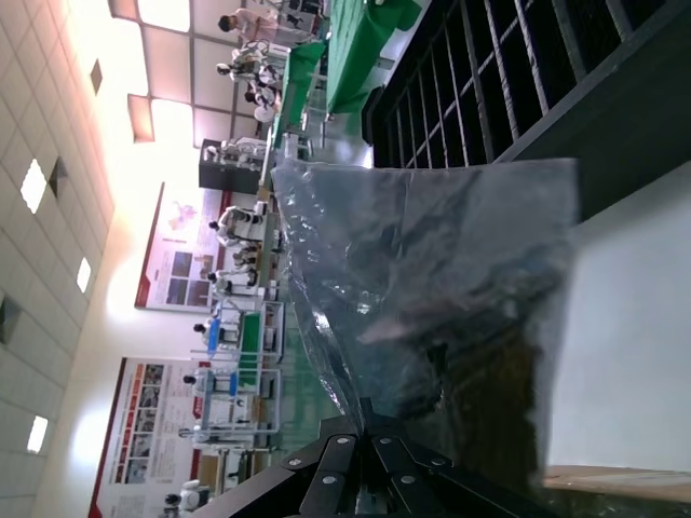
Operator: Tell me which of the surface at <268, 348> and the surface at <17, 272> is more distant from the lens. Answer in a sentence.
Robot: Between the surface at <17, 272> and the surface at <268, 348>, the one that lies farther from the camera is the surface at <268, 348>.
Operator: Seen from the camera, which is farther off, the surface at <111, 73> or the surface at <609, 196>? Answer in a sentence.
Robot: Between the surface at <609, 196> and the surface at <111, 73>, the one that lies farther from the camera is the surface at <111, 73>.
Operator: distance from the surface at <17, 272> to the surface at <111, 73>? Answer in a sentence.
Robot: The distance from the surface at <17, 272> to the surface at <111, 73> is 369 centimetres.
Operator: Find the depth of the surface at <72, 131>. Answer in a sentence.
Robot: Relative to the camera, the surface at <72, 131> sits at a depth of 580 centimetres.
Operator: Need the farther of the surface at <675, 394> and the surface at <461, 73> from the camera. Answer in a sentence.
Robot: As for the surface at <675, 394> and the surface at <461, 73>, the farther away is the surface at <461, 73>.
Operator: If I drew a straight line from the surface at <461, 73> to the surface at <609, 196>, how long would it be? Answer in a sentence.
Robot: The Euclidean distance from the surface at <461, 73> to the surface at <609, 196> measures 23 centimetres.
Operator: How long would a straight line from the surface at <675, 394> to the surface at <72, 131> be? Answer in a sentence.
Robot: The real-world distance between the surface at <675, 394> and the surface at <72, 131> is approximately 702 centimetres.
